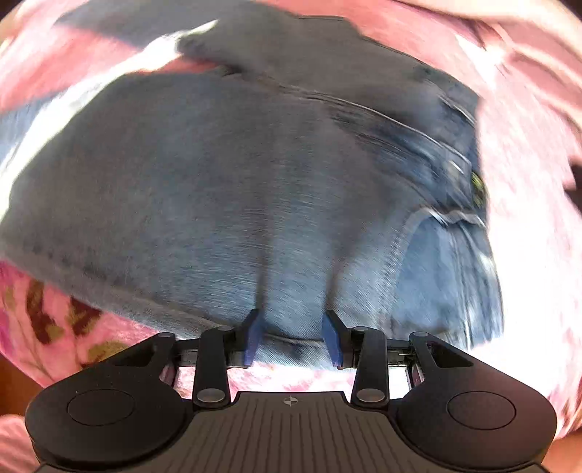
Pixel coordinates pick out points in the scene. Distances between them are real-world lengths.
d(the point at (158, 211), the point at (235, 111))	0.105 m
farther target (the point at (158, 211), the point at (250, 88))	The point at (250, 88)
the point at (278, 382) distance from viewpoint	0.157 m
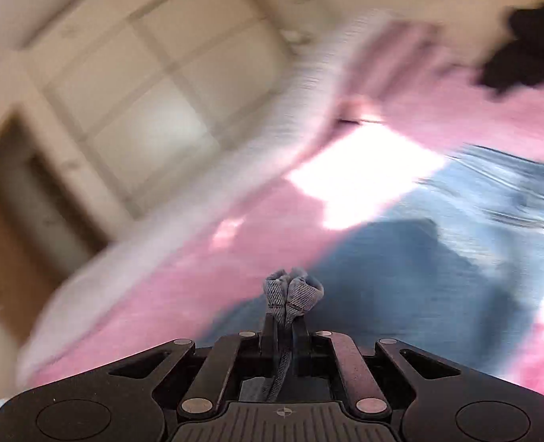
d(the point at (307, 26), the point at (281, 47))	0.368 m
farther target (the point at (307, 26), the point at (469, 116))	The point at (307, 26)
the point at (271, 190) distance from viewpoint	0.788 m
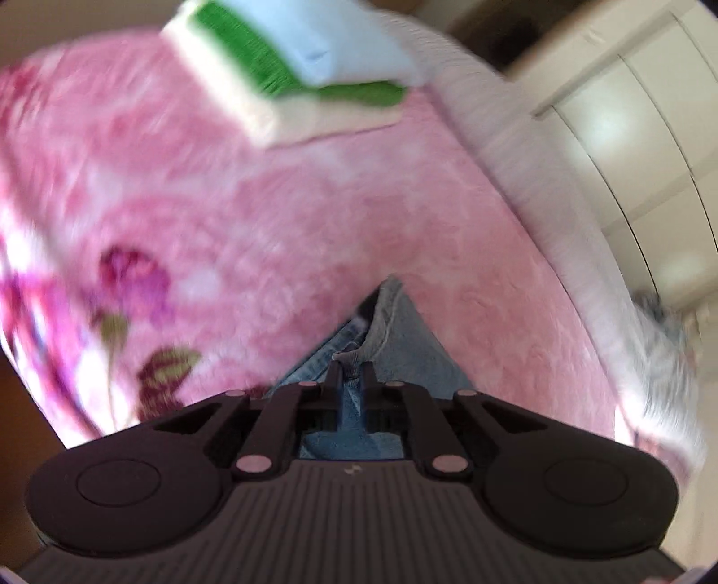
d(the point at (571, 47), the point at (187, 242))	2.022 m
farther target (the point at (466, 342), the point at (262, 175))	The point at (466, 342)
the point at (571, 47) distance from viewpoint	1.139 m
